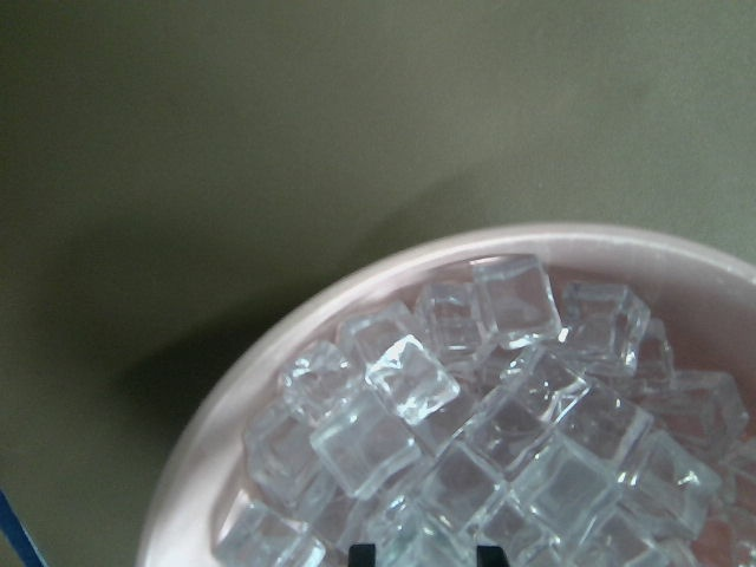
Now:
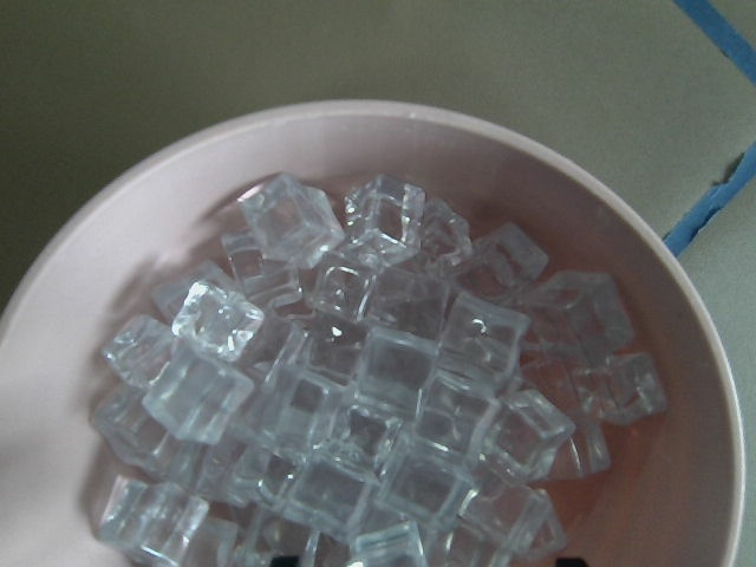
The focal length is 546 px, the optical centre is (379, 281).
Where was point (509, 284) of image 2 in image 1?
[705, 432]
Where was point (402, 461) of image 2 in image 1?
out of view
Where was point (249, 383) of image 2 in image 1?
[417, 449]
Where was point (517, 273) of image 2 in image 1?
[716, 424]
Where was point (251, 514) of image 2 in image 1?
out of view
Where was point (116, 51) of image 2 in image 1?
[352, 41]
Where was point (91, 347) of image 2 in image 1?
[276, 365]
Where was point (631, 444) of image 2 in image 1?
out of view
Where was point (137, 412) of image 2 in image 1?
[292, 439]
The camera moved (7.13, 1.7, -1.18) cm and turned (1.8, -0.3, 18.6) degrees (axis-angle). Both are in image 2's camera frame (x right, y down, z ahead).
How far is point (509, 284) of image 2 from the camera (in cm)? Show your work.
Match in image 1: (705, 432)
Lens distortion: small
Corrected for the turn = (705, 432) rotated by (-1.8, 0.3, -18.6) degrees = (745, 337)
Parallax in x = 745 − 509 = 236 px
Pixels from centre = 745 − 379 = 366 px
Depth = (focal length × move right − pixels from centre × move ahead) ÷ parallax = (546 × 7.13 − 366 × (-1.18)) ÷ 236 = (3892.98 − (-431.88)) ÷ 236 = 4324.86 ÷ 236 = 18.3 cm
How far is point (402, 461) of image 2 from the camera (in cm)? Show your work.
Match in image 1: out of view, so can't triangulate
Estimated depth ≈ 17.9 cm
